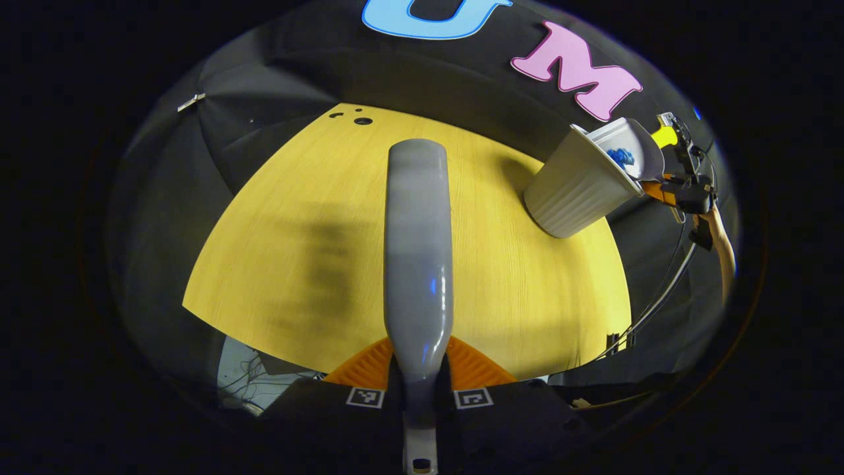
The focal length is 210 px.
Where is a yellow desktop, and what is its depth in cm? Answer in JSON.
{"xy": [297, 264], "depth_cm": 26.7}
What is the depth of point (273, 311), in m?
0.224
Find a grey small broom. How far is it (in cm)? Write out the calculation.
Position in the image: (418, 251)
Edge pixels: (384, 307), (453, 307)
Span in the image = 453 − 384 = 69 px
Actual span ≈ 3.5 cm
Depth = focal length × actual span ÷ span in the image = 210 × 3.5 ÷ 69 = 10.7 cm
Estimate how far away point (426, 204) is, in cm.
11.4
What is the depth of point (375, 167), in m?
0.395
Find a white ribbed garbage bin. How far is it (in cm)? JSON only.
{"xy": [573, 188], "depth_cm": 32.3}
